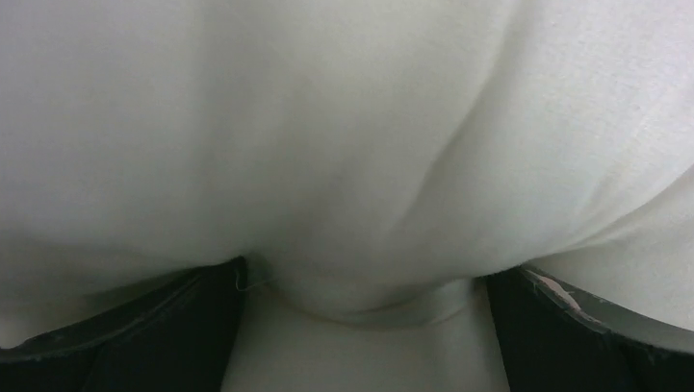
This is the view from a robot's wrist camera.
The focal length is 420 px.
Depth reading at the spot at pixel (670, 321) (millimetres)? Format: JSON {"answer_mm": 113}
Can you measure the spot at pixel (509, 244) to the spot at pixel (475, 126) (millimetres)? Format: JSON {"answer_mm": 35}
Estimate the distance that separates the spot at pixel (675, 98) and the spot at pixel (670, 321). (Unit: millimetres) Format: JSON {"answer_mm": 64}
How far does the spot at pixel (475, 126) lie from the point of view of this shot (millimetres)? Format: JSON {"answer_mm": 97}
